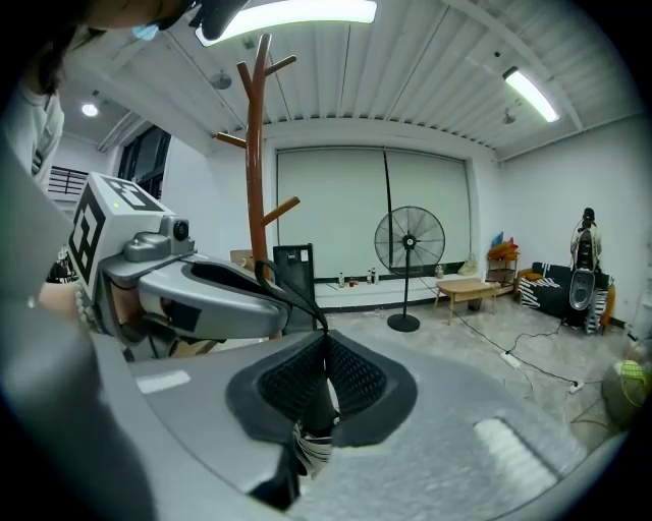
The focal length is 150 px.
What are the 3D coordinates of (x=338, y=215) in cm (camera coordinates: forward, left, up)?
(222.9, -20.6, 62.4)

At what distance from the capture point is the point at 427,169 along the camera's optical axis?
213.1 centimetres

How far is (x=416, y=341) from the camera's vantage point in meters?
1.341

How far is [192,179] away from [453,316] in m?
4.477

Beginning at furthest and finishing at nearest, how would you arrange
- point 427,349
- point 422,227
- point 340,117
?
point 340,117 > point 422,227 > point 427,349

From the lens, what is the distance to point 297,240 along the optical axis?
2.273 metres

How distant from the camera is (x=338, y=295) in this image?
209.6cm

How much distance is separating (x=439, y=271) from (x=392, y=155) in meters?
2.027

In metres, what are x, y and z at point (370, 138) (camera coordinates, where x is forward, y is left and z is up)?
(1.935, -0.684, 1.782)

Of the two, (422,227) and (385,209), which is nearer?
(422,227)

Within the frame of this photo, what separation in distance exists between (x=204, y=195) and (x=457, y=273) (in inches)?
175.27

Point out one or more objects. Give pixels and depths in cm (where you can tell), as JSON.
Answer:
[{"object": "black floor fan", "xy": [410, 242], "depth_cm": 156.8}, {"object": "thin black strap", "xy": [281, 281]}]

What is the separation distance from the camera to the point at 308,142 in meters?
2.041

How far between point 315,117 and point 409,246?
2.212 meters

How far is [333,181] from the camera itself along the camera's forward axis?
7.143 feet

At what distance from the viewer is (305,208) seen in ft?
7.288

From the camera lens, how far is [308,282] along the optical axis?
146.0 cm

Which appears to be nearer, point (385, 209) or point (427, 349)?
point (427, 349)
